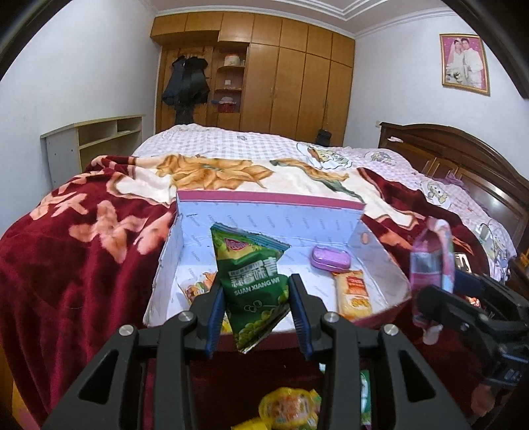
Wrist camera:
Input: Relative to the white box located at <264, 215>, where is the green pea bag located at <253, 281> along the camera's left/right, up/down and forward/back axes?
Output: Left 1.4 centimetres; down 4.2 centimetres; back 17.6 centimetres
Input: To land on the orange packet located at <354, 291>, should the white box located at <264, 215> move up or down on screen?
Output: Down
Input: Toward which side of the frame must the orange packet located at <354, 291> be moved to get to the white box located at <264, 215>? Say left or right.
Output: Left
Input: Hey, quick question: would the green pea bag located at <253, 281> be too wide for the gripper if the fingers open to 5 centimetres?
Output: No
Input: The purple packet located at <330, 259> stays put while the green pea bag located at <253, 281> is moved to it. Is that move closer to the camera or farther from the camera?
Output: Farther
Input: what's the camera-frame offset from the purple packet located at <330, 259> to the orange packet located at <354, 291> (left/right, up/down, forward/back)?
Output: Right 1.5 centimetres; down 3.2 centimetres; back 5.2 centimetres
